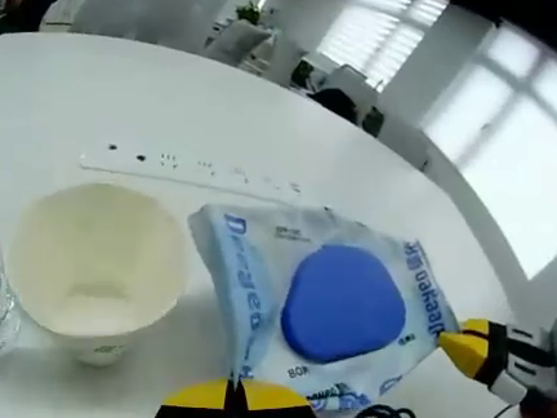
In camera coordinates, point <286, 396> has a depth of 78 mm.
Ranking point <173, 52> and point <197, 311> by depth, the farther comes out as point <173, 52>.
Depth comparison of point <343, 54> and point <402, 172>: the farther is point <343, 54>.
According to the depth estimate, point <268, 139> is 447 mm from the camera.
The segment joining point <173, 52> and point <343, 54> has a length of 3816 mm.
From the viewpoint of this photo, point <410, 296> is 201 mm away.
